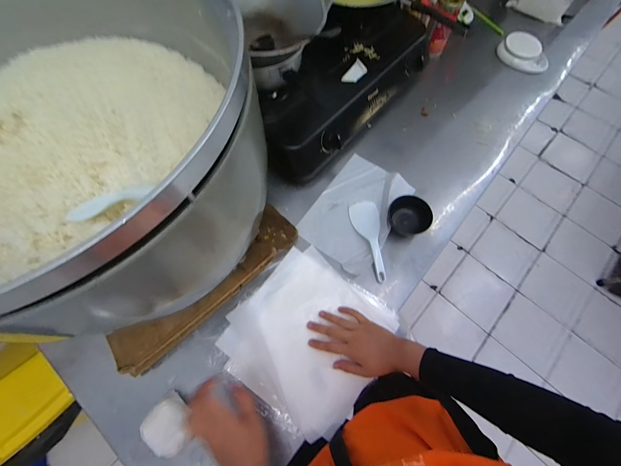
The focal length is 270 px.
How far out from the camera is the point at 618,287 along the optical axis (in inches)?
54.72

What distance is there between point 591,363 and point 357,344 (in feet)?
5.005

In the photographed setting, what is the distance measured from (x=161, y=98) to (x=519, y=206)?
1937 mm

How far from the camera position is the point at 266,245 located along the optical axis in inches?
22.92

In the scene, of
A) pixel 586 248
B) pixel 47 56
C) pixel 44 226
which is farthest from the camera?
pixel 586 248

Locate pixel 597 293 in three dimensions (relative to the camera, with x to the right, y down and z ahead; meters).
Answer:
(1.488, 0.311, 1.403)

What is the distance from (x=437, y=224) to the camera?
62.7 cm

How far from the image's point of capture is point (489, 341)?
135.0cm

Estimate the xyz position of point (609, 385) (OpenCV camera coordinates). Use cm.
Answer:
(135.4, 69.0, 122.8)

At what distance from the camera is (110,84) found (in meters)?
0.363

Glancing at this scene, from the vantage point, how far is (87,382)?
49.6 centimetres

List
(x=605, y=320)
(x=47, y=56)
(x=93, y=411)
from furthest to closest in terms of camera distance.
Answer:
(x=605, y=320) → (x=93, y=411) → (x=47, y=56)

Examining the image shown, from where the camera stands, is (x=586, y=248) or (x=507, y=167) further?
(x=507, y=167)

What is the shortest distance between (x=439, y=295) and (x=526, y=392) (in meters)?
1.128

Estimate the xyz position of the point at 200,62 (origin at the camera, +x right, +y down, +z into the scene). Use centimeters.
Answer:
(-17.1, -26.5, 42.2)

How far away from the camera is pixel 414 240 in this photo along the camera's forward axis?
2.051ft

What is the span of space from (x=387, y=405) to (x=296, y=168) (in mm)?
520

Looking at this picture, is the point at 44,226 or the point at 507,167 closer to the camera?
the point at 44,226

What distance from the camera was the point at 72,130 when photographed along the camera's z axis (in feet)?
1.241

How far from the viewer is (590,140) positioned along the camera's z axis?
180.4cm

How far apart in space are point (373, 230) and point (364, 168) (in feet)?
0.563

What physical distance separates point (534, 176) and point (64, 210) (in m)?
2.214

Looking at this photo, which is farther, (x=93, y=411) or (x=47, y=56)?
(x=93, y=411)
